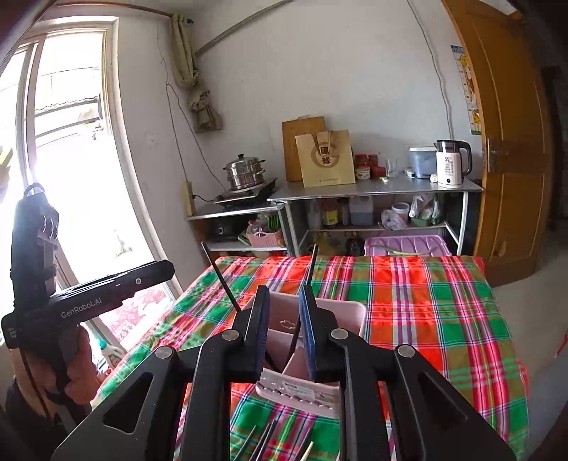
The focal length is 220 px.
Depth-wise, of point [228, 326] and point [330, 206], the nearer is point [228, 326].
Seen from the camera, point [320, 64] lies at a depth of 1.121 meters.
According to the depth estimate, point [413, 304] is 0.360 meters from the camera.
